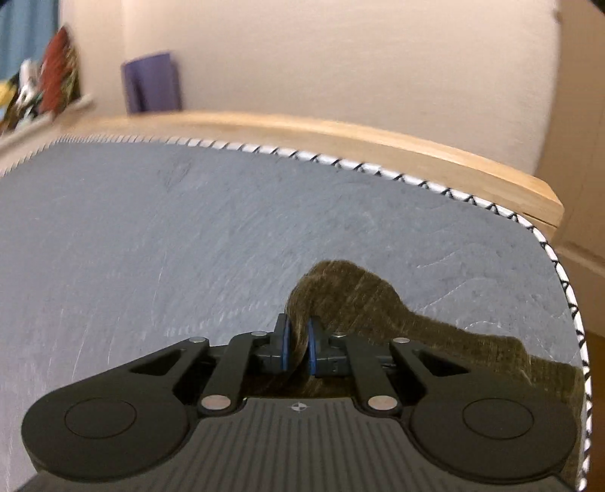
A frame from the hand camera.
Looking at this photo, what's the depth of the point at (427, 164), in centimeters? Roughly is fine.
36cm

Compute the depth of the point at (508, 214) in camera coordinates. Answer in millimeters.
314mm

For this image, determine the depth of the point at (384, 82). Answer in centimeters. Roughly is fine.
63cm

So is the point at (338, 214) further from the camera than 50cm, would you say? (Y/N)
N

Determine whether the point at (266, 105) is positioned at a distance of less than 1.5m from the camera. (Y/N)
Y

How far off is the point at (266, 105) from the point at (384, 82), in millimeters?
381mm

